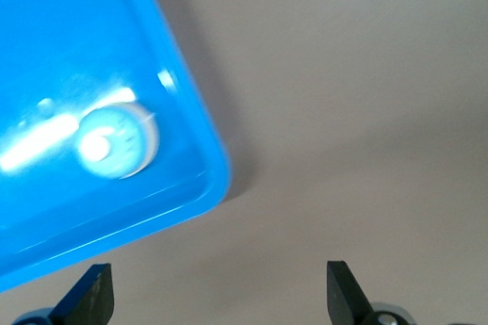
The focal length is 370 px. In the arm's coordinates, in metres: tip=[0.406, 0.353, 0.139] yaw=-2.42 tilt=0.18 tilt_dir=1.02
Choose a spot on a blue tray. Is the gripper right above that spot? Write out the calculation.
Blue tray: pixel (56, 40)
Going straight down, the gripper lands at: (257, 178)
Error right in the image ≈ -0.169 m
Error up in the image ≈ 0.117 m
Image right, in the arm's axes = (cos(yaw), sin(yaw)) = (cos(-2.42), sin(-2.42)) = (-0.751, -0.661)
Image up, in the arm's axes = (-sin(yaw), cos(yaw)) = (0.661, -0.751)
Move = error right * image right + error up * image up = -0.169 * (-0.751, -0.661) + 0.117 * (0.661, -0.751) = (0.204, 0.024) m
Goal = tip + move = (0.406, 0.353) + (0.204, 0.024) = (0.610, 0.377) m
Length of the move = sqrt(0.204^2 + 0.024^2) = 0.205 m
Lined up (within 0.02 m)? 0.205 >= 0.02, so no
